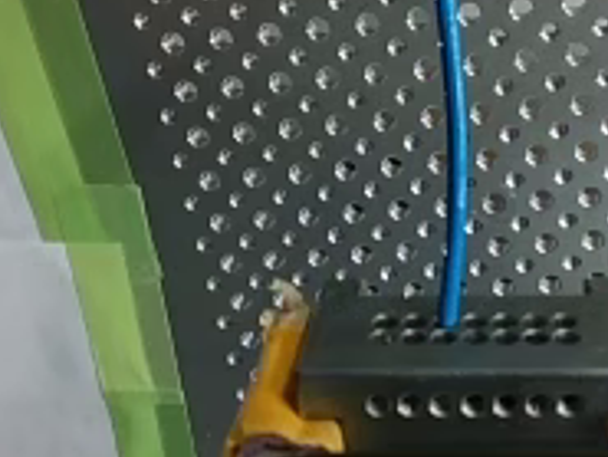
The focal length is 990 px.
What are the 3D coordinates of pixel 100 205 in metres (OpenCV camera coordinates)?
(-0.087, -0.010, 0.451)

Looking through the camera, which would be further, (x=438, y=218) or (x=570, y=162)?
(x=438, y=218)

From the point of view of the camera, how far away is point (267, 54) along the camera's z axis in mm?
399

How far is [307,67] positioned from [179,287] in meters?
0.125

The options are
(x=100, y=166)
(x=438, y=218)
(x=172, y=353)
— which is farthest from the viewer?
(x=172, y=353)

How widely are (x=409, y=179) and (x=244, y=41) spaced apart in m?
0.086

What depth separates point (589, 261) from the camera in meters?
0.406

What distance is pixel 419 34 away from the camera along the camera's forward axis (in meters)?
0.380

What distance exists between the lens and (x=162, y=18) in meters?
0.404

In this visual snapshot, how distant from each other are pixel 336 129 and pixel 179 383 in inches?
6.15

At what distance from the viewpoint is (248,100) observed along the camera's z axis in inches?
16.15

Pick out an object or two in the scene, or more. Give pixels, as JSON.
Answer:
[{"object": "black connector", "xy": [481, 389]}, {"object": "blue cable", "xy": [451, 73]}]

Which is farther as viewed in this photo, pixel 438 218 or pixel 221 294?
pixel 221 294

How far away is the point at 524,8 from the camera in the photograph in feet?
1.196

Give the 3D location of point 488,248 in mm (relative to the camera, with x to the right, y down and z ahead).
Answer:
(78, 8, 414)

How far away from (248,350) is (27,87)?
0.148 metres

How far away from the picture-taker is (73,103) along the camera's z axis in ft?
1.413

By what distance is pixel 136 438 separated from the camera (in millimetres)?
508
